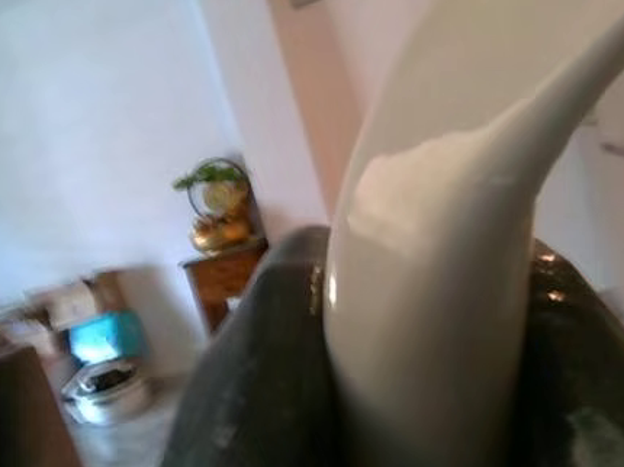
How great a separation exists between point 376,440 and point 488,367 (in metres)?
0.014

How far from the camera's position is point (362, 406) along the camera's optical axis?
60 mm

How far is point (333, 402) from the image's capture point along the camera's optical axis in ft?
0.201

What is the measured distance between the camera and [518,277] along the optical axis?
5.6 cm

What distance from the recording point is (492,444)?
0.199 ft

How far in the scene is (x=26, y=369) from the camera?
999 millimetres

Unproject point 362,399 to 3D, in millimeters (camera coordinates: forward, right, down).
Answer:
(60, 5, 17)

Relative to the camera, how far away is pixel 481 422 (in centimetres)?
5.9

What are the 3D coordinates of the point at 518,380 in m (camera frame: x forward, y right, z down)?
(0.060, 0.022, 0.015)

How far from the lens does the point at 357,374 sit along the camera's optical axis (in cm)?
6.0

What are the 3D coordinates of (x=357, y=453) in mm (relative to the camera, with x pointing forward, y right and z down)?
(62, 5, 23)

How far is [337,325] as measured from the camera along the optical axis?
61 mm

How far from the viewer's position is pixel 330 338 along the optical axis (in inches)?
2.46
